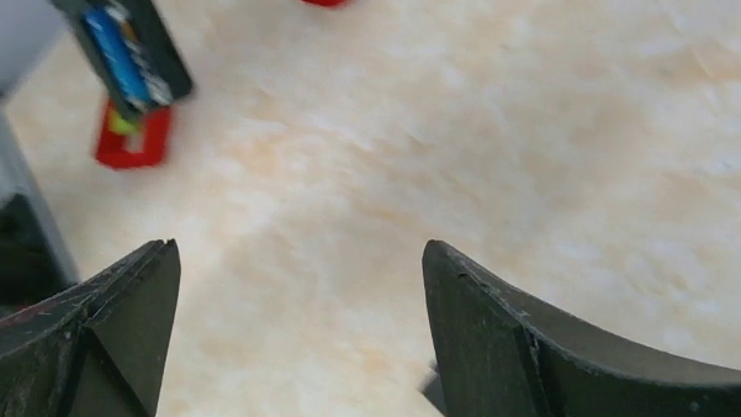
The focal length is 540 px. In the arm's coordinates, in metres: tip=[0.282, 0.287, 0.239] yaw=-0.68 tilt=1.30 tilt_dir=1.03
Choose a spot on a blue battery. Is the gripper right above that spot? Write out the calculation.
Blue battery: pixel (105, 32)
Going straight down, the gripper lands at: (458, 337)
Gap right in the image ≈ -0.085 m
Gap up in the image ≈ 0.099 m
Image right, in the arm's axes = (cos(yaw), sin(yaw)) = (cos(-0.68), sin(-0.68)) = (0.778, -0.629)
Image up, in the arm's axes = (-sin(yaw), cos(yaw)) = (0.629, 0.778)
Move = gap right × image right + gap up × image up = -0.085 × (0.778, -0.629) + 0.099 × (0.629, 0.778) = (-0.004, 0.130) m
Goal = tip + move = (0.282, 0.287) + (-0.004, 0.130) = (0.278, 0.417) m
Distance to move = √((-0.004)² + 0.130²) = 0.130 m
Lined up (within 0.02 m)? 0.130 ≥ 0.02, so no
